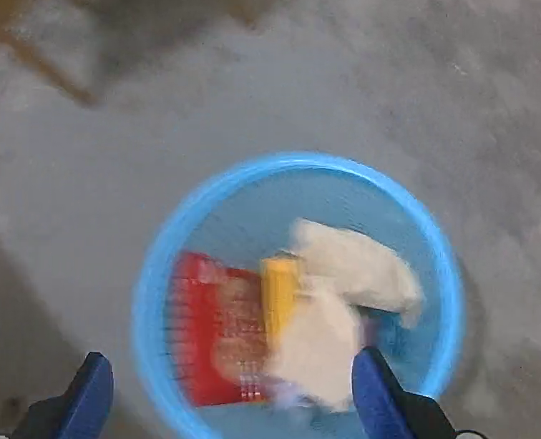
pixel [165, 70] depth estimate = 771 millimeters
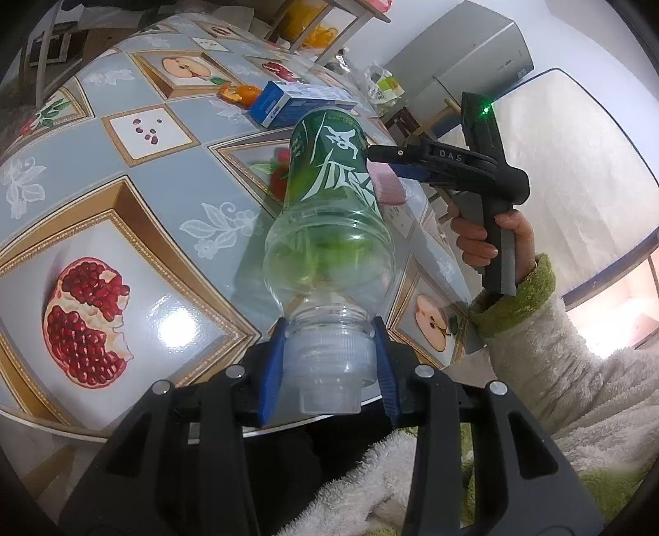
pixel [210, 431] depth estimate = 48 millimeters
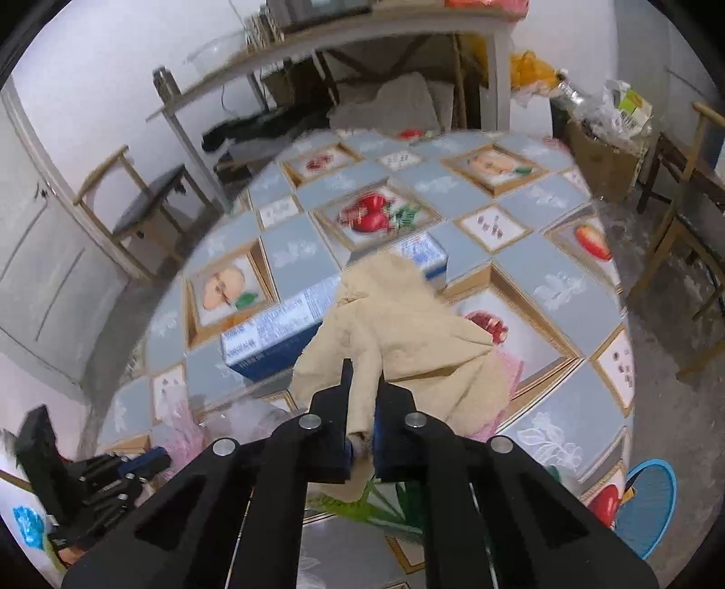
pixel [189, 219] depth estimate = 1471 millimeters
